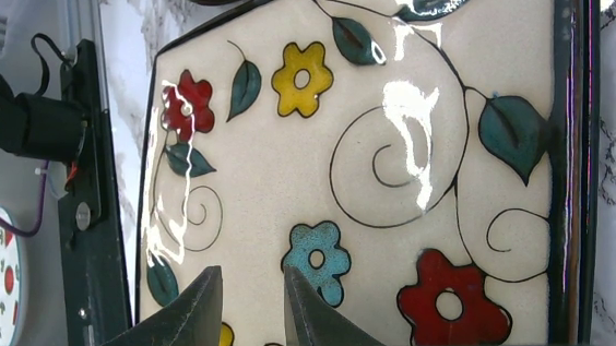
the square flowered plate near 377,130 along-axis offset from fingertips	5.0 centimeters
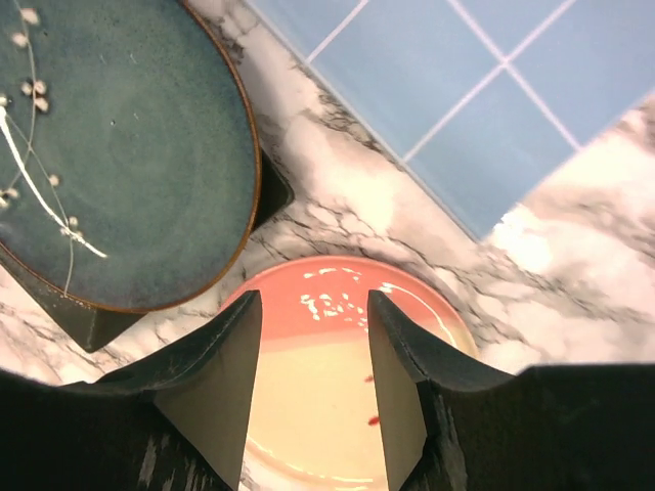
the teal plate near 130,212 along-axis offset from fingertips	11.1 centimeters
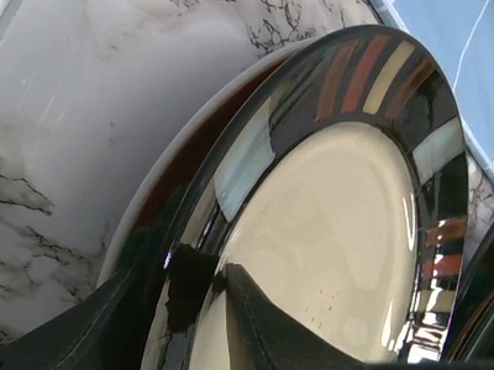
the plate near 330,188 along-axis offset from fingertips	5.0 centimeters
